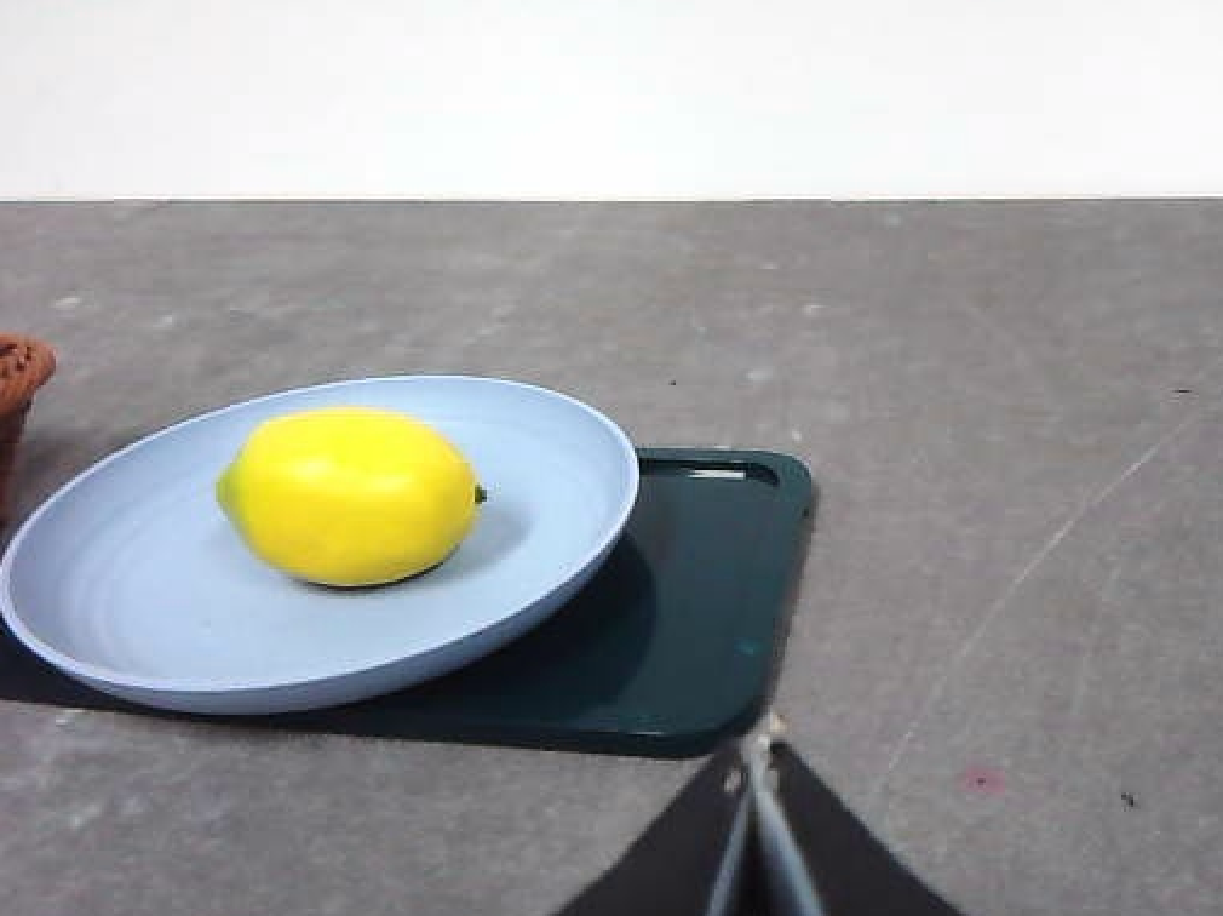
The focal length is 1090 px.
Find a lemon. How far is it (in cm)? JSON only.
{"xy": [349, 497], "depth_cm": 33.1}
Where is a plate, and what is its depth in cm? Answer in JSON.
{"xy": [129, 582], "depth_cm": 35.9}
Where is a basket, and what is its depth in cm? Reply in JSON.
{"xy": [3, 367], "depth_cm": 38.8}
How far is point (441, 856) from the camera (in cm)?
27.8
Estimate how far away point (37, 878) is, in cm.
27.6
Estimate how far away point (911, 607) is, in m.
0.356
